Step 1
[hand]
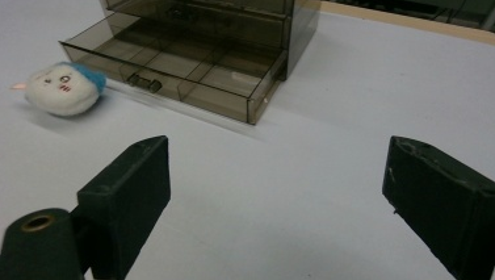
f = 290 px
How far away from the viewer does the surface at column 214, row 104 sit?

25.9 centimetres.

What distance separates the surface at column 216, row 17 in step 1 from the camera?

28.1 centimetres.

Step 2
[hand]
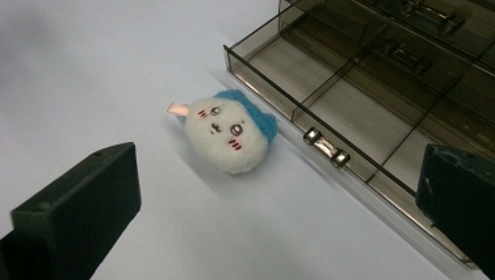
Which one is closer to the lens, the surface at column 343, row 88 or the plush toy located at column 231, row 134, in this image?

The plush toy located at column 231, row 134.

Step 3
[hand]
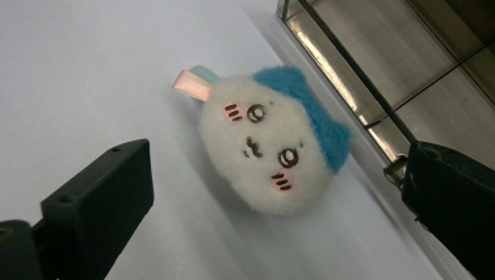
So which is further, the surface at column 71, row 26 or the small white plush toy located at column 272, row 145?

The surface at column 71, row 26.

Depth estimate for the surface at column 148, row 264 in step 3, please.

13.3 centimetres.

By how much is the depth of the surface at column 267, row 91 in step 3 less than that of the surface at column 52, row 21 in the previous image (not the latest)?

18.3 centimetres.

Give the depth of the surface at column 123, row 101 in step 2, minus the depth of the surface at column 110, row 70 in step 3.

9.5 centimetres.

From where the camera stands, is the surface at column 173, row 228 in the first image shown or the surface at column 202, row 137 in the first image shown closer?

The surface at column 173, row 228 in the first image shown.

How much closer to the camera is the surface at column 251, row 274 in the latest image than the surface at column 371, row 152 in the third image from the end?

10.2 centimetres.

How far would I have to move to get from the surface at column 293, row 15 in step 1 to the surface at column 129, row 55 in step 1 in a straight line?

19.6 centimetres.

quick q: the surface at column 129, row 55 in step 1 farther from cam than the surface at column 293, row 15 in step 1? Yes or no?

Yes.

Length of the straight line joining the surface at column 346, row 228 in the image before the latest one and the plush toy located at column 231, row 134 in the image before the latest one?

9.9 centimetres.

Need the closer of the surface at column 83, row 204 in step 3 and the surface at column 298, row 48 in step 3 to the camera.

The surface at column 83, row 204 in step 3.

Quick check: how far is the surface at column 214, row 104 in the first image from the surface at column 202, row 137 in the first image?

3.3 centimetres.

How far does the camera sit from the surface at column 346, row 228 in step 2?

19.0 centimetres.

